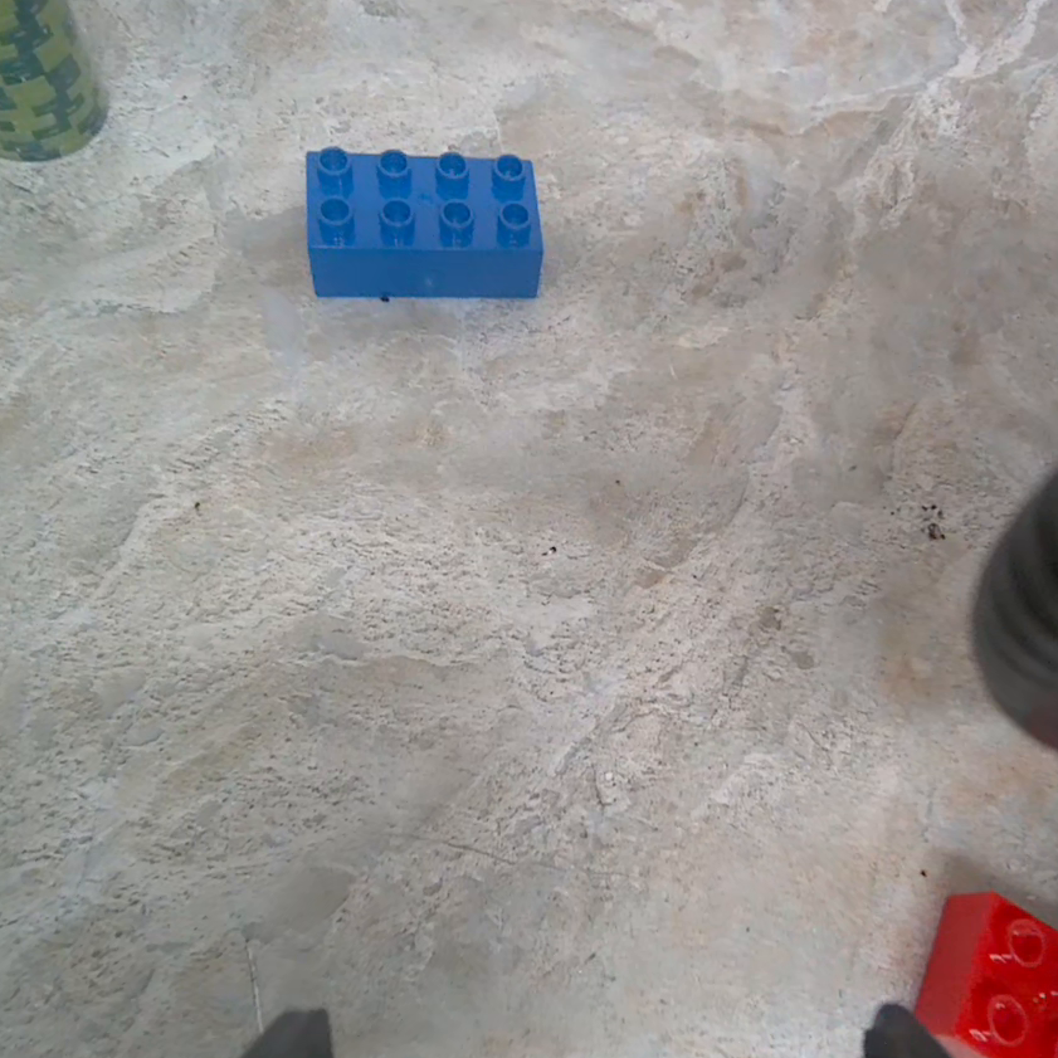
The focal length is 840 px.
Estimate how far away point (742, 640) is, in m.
0.217
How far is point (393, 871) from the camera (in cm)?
18.4
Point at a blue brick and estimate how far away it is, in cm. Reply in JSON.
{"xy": [432, 224], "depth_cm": 22.6}
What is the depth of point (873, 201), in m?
0.283
